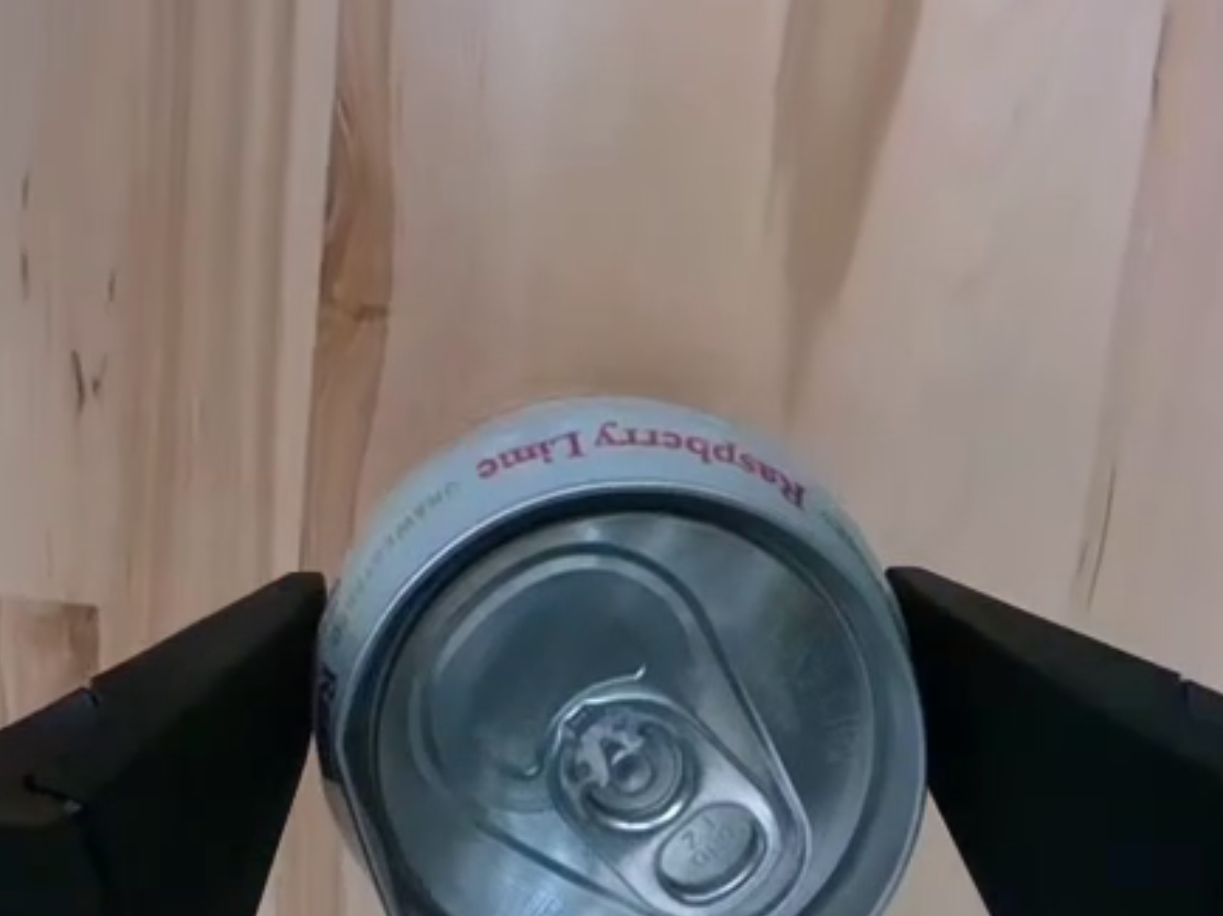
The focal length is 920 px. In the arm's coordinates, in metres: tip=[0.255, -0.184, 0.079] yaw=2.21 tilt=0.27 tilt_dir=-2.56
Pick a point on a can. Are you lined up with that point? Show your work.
Can: pixel (618, 711)
Where the gripper would land: (611, 614)
Error right in the image ≈ -0.002 m
Error up in the image ≈ -0.004 m
Image right, in the arm's axes = (cos(yaw), sin(yaw)) = (cos(2.21), sin(2.21)) = (-0.597, 0.803)
Image up, in the arm's axes = (-sin(yaw), cos(yaw)) = (-0.803, -0.597)
Move = error right × image right + error up × image up = -0.002 × (-0.597, 0.803) + (-0.004) × (-0.803, -0.597) = (0.004, 0.001) m
Target = tip + move = (0.255, -0.184) + (0.004, 0.001) = (0.259, -0.183) m
Distance to move = √(0.004² + 0.001²) = 0.004 m
Lined up (within 0.02 m)? 0.004 < 0.02, so yes
